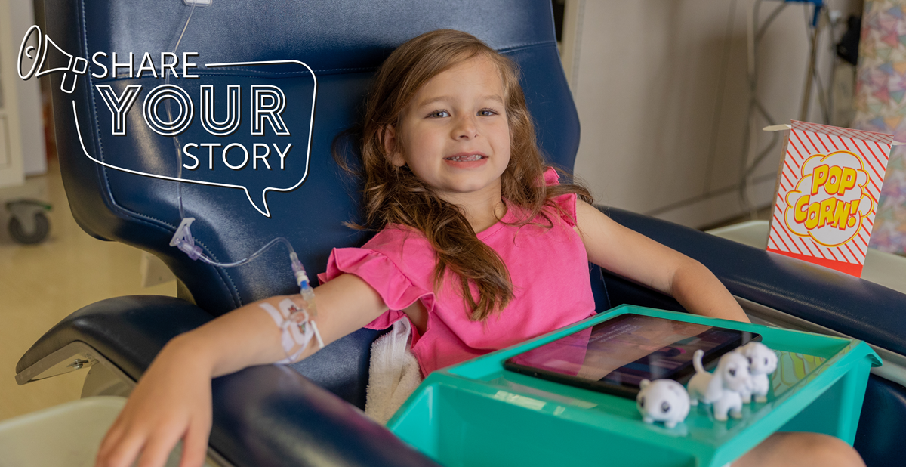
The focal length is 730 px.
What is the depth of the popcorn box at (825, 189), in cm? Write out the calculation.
Opposite edges: (833, 126), (834, 269)
Actual span ≈ 20.7 cm
Apparent span = √((834 − 833)² + (269 − 126)²) = 143 px
Depth = focal length × actual span / apparent span = 730 × 20.7 / 143 = 105.7 cm
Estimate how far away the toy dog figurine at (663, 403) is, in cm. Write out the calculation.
Opposite edges: (636, 403), (690, 403)
Actual span ≈ 3.9 cm
Apparent span = 690 − 636 = 54 px
Depth = focal length × actual span / apparent span = 730 × 3.9 / 54 = 52.7 cm
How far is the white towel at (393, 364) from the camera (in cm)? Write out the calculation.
Opposite edges: (396, 320), (384, 425)
Actual span ≈ 12.5 cm
Apparent span = √((396 − 384)² + (425 − 320)²) = 106 px
Depth = focal length × actual span / apparent span = 730 × 12.5 / 106 = 86.1 cm
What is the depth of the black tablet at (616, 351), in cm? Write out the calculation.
Opposite edges: (505, 367), (759, 336)
Actual span ≈ 24.6 cm
Apparent span = √((759 − 505)² + (367 − 336)²) = 256 px
Depth = focal length × actual span / apparent span = 730 × 24.6 / 256 = 70.1 cm
